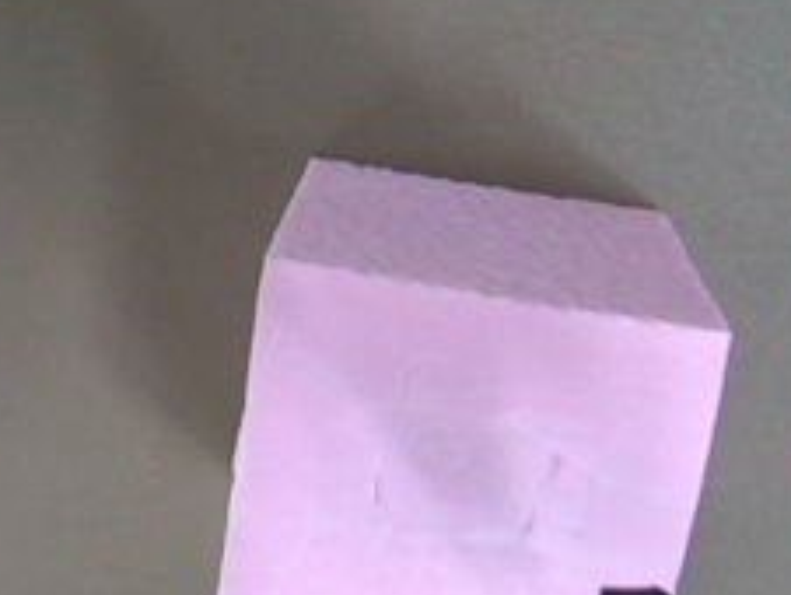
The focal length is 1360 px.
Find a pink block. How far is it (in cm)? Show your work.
Position in the image: (484, 365)
Opposite edges: (248, 419), (699, 499)
Apparent span = √((699 − 248)² + (499 − 419)²) = 458 px
Real span ≈ 5.8 cm
Distance from the camera = focal length × real span / apparent span = 1360 × 5.8 / 458 = 17.2 cm
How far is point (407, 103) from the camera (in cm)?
22.7
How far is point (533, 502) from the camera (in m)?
0.17
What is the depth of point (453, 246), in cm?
18.9
